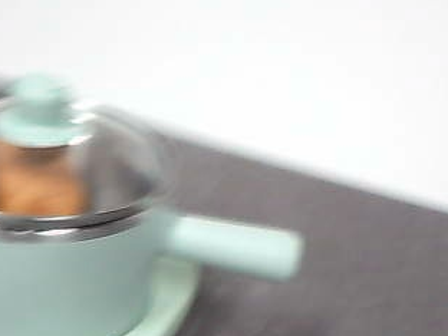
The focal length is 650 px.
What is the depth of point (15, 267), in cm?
31.7
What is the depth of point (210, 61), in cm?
74.7
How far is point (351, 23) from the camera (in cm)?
68.6
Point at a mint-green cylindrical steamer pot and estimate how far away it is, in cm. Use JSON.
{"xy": [2, 287], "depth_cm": 32.3}
